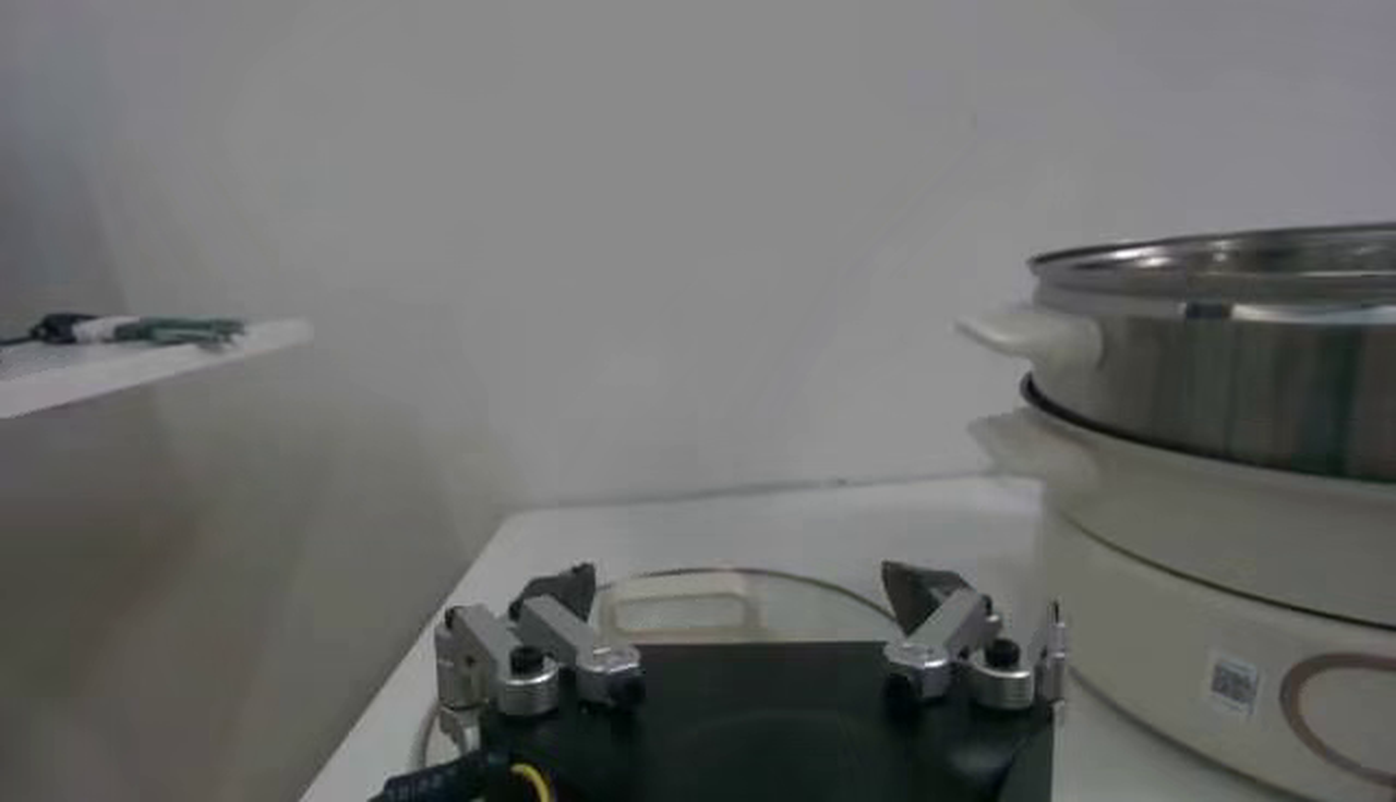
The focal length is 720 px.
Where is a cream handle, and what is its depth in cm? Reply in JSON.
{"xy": [1054, 338], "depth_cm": 33.2}
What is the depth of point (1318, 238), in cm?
44.7
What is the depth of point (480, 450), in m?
0.698
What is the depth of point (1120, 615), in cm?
33.7
